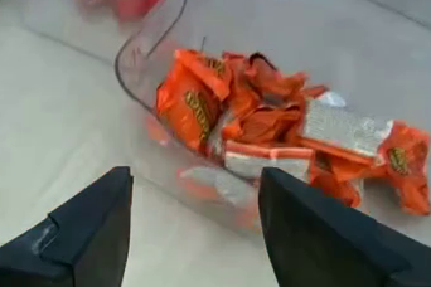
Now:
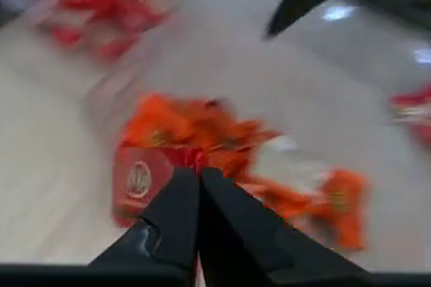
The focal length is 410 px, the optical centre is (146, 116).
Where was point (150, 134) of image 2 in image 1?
[185, 96]
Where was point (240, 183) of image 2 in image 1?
[288, 146]
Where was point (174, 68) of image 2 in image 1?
[205, 22]
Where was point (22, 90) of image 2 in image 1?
[41, 53]
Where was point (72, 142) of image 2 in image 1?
[100, 108]
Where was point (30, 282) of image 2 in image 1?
on the gripper
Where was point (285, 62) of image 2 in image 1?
[326, 9]
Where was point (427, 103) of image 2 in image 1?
out of view
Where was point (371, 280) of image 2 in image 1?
on the gripper
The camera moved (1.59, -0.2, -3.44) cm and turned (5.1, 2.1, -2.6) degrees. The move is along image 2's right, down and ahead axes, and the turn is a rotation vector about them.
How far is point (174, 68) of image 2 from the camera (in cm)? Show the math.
Match in image 1: (205, 22)
Lens distortion: small
Corrected for the turn = (205, 22) rotated by (-5.1, -2.1, 2.6) degrees = (192, 62)
Shift in x = 192 - 174 = 18 px
Pixels from centre = 192 - 146 = 46 px
Depth = (focal length * move right - pixels from centre * move ahead) / shift = (410 * 1.59 - 46 * (-3.44)) / 18 = (651.9 - (-158.24)) / 18 = 810.14 / 18 = 45.0 cm
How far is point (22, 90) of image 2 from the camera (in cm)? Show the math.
Match in image 1: (41, 53)
Lens distortion: small
Corrected for the turn = (41, 53) rotated by (-5.1, -2.1, 2.6) degrees = (28, 84)
Shift in x = 28 - 22 = 6 px, too small to triangulate
Depth by eye ≈ 40.2 cm
